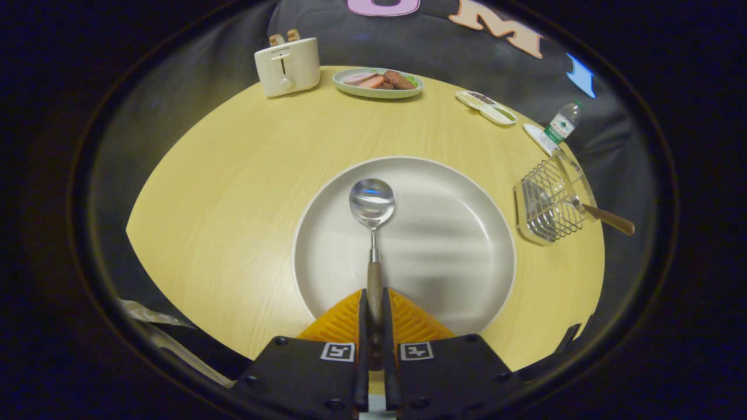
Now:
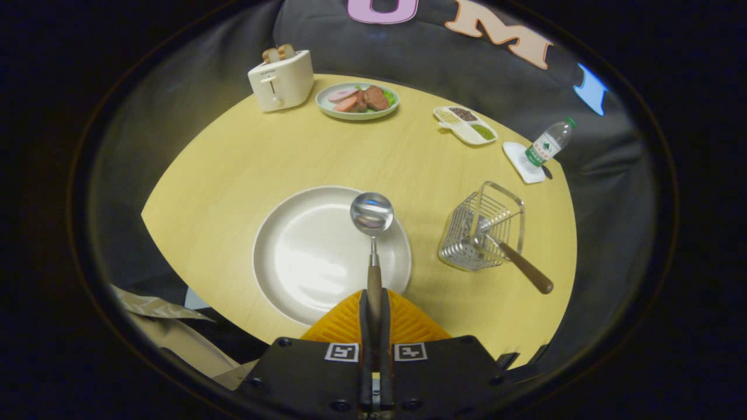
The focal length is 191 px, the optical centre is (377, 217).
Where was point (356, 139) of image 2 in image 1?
[392, 115]
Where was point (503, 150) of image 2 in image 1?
[525, 131]
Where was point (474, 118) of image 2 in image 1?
[491, 101]
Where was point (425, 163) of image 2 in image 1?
[471, 139]
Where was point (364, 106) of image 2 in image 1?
[390, 86]
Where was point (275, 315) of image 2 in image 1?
hidden
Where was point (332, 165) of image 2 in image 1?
[376, 140]
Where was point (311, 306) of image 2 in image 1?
hidden
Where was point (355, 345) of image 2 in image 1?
on the gripper
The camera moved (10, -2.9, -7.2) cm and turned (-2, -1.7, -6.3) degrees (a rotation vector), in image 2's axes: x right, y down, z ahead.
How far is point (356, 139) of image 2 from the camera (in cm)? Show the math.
Same point in image 1: (392, 115)
Lens distortion: too large to triangulate
Depth ≈ 35.3 cm
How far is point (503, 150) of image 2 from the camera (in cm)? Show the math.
Same point in image 1: (525, 131)
Lens distortion: too large to triangulate
Depth ≈ 39.2 cm
